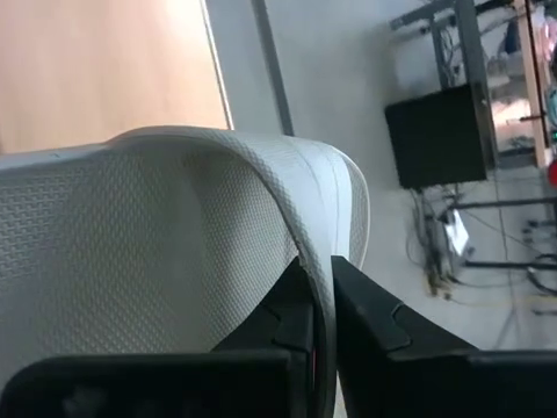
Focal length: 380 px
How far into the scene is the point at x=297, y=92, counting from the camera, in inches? 82.4
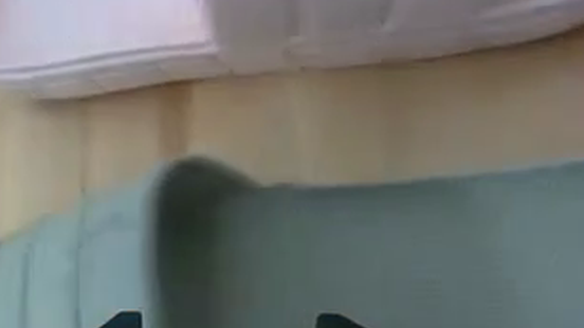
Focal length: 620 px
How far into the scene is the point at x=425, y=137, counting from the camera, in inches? 7.6
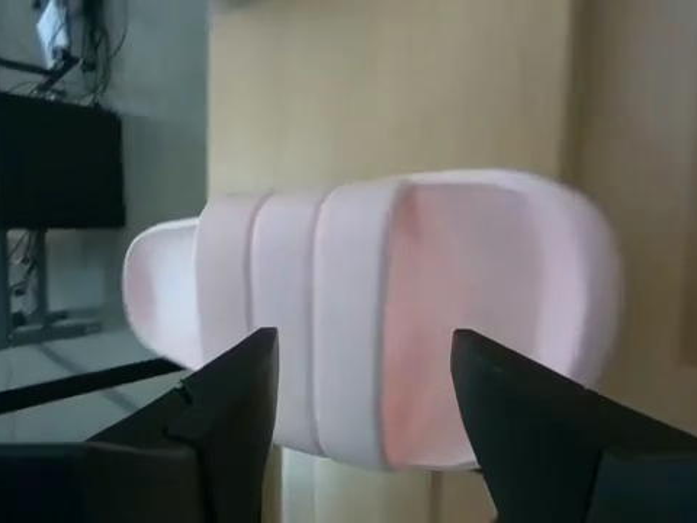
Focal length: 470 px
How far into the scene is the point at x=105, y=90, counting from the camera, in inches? 104.8
